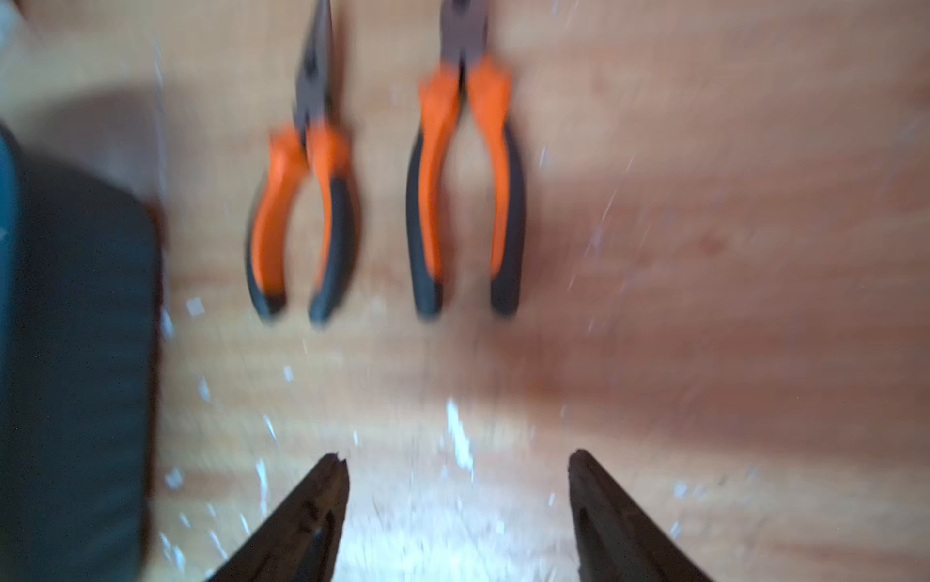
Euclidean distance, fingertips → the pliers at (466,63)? ~15.8 cm
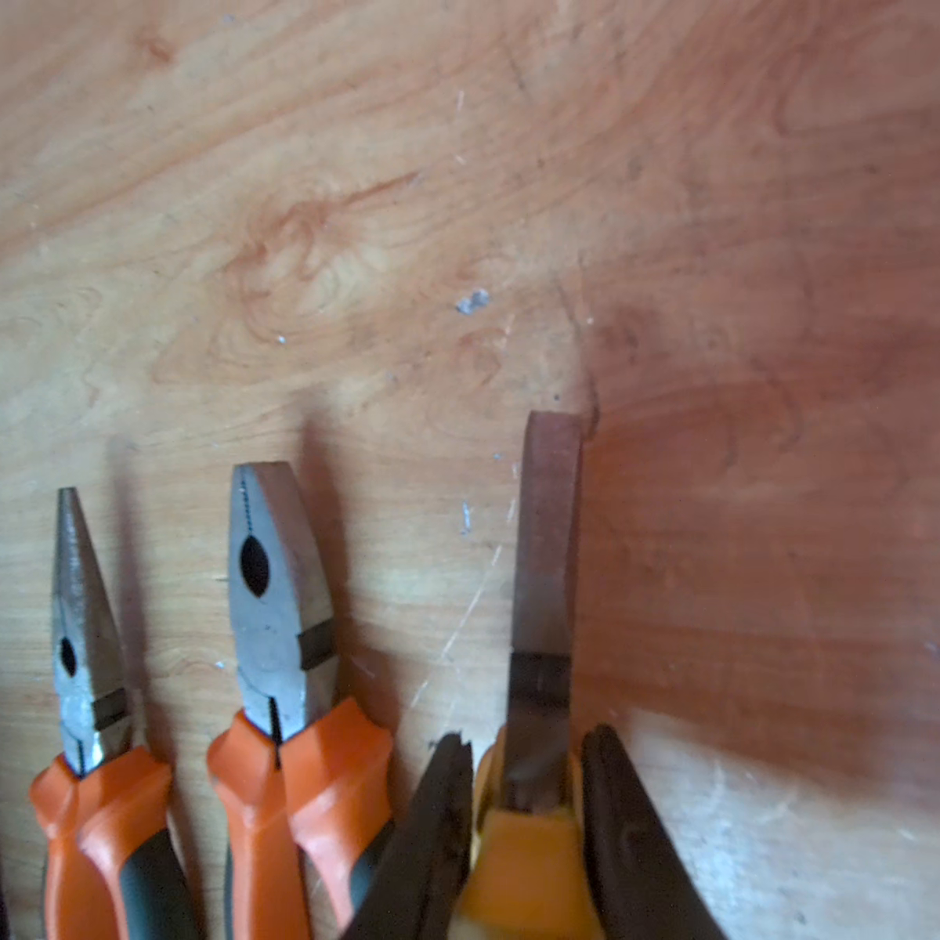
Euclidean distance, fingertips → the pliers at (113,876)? ~13.8 cm
